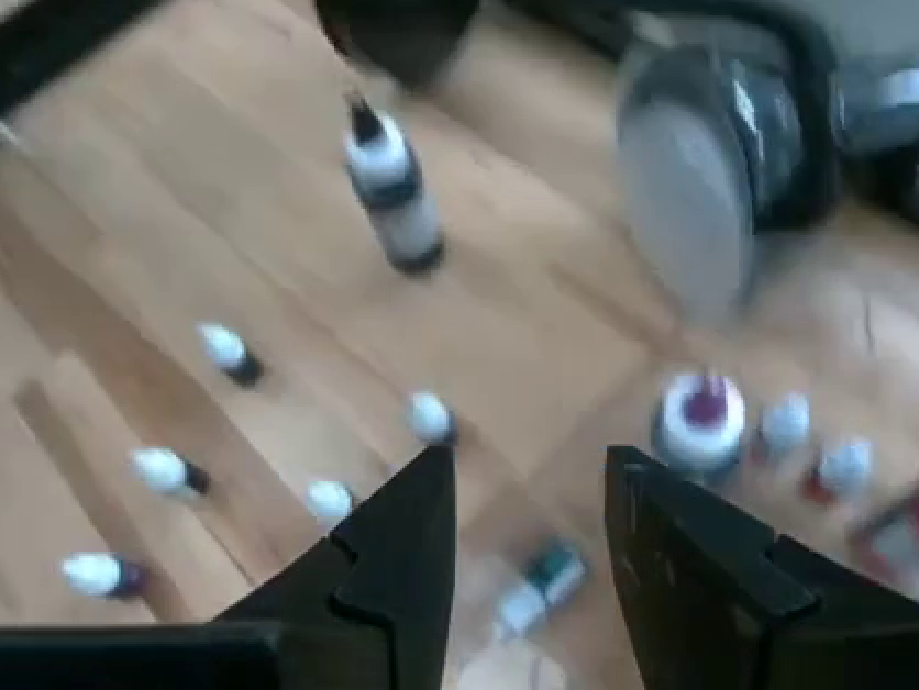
I need to move sideways to line up with the white cap at pixel <93, 570>, and the move is 181mm left.
In the tool frame, the up-or-down offset from the tool line to the white cap at pixel <93, 570> is 150mm down.
